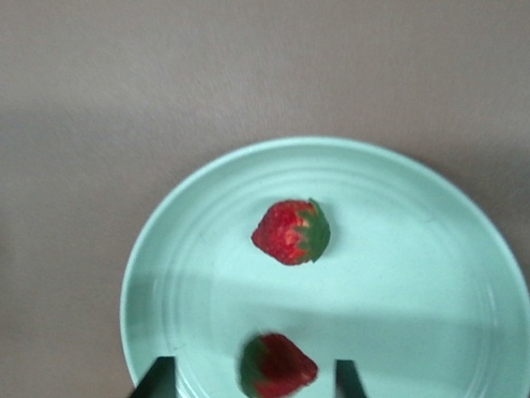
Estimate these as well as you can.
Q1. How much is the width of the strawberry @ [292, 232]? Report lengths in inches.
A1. 1.2 inches

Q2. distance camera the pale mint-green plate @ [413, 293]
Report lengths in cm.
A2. 20.5 centimeters

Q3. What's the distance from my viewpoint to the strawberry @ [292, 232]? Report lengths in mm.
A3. 187 millimeters

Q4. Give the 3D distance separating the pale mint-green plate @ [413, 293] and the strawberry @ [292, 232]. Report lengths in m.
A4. 0.070 meters

